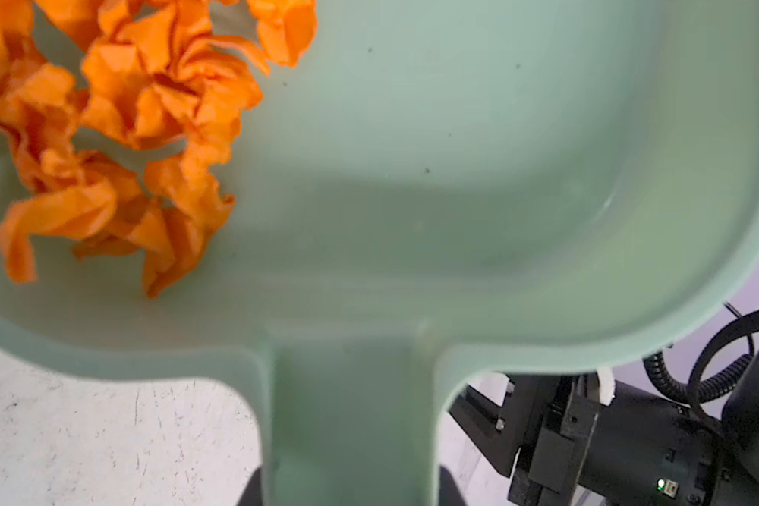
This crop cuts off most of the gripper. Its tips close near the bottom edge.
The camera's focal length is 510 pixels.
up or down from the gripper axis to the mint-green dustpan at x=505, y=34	up
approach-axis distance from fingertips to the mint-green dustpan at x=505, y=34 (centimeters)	4.4
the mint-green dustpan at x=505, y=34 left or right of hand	right
